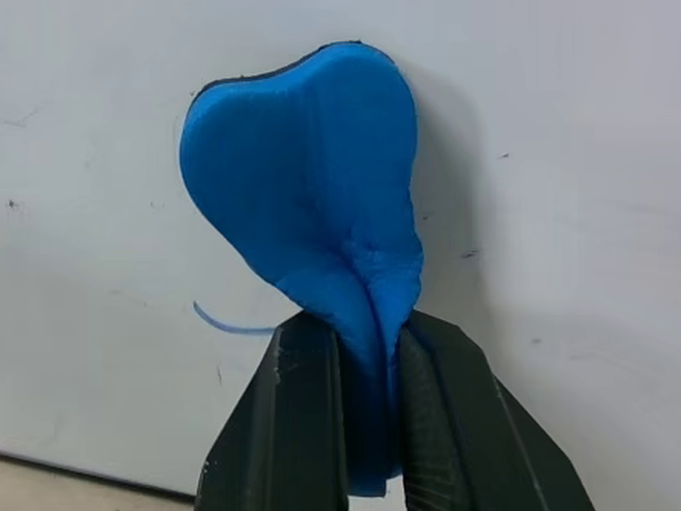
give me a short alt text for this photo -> gripper squeezing a soft blue object over a white surface
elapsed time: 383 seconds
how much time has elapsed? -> 383 seconds have elapsed.
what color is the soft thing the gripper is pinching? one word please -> blue
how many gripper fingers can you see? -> two fingers
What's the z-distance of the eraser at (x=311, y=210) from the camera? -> Roughly 87 mm.
